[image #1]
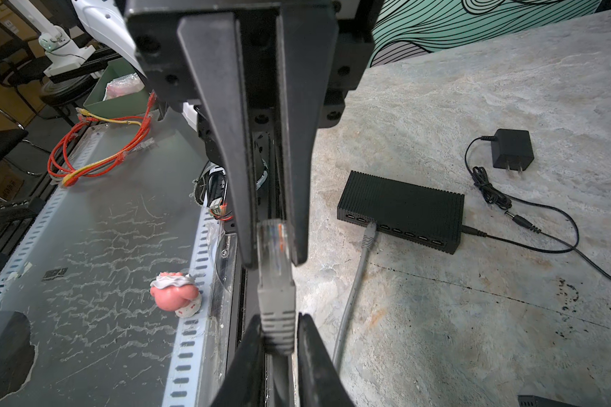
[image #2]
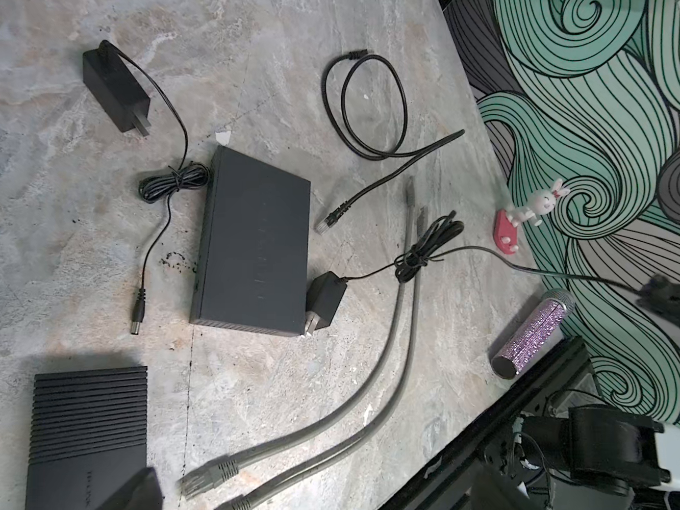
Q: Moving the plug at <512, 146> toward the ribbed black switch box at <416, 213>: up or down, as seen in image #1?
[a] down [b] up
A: a
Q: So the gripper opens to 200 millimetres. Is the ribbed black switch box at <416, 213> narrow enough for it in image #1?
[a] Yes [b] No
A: a
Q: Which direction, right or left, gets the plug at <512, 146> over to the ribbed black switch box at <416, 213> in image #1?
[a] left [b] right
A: a
